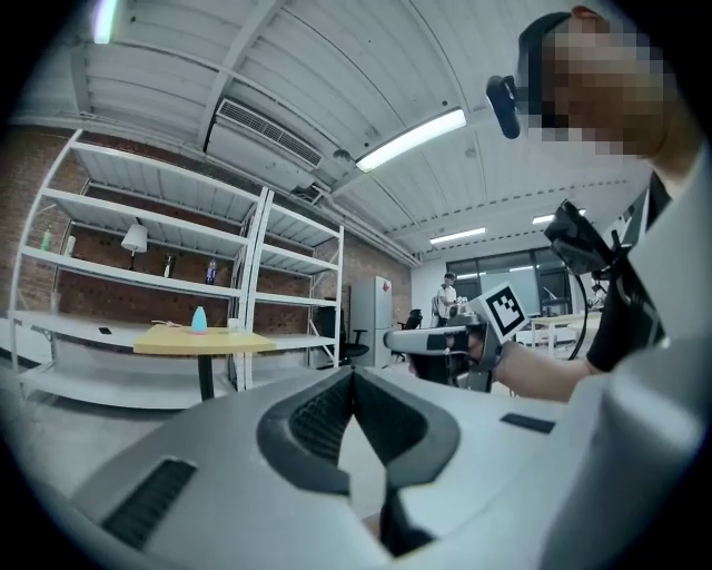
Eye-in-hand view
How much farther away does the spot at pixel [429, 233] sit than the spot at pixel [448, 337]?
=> 3.6 m behind.
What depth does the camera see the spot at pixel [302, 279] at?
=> Roughly 2.3 m from the viewpoint.
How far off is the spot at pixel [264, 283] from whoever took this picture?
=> The spot at pixel [264, 283] sits about 1.9 m away.
